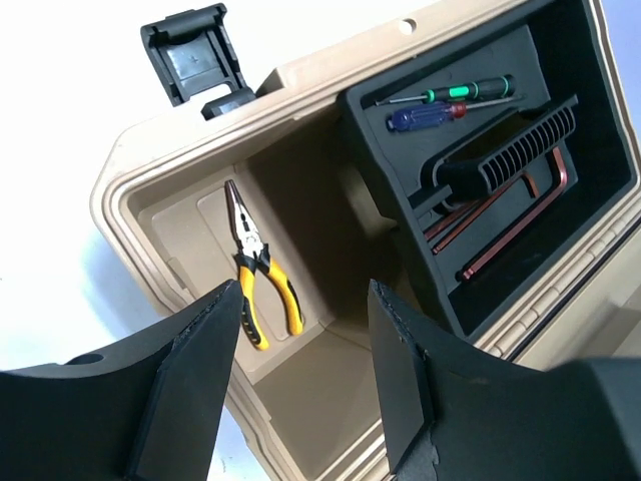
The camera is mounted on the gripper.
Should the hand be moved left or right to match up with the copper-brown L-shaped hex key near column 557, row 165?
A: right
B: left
A
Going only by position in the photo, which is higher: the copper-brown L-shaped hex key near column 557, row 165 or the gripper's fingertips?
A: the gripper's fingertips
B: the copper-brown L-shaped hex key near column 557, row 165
B
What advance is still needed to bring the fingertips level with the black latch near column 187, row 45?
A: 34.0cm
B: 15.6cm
B
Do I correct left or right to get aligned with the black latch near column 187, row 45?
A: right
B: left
B
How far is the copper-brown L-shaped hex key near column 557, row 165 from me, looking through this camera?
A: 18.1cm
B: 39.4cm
B
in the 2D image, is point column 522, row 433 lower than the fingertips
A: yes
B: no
A
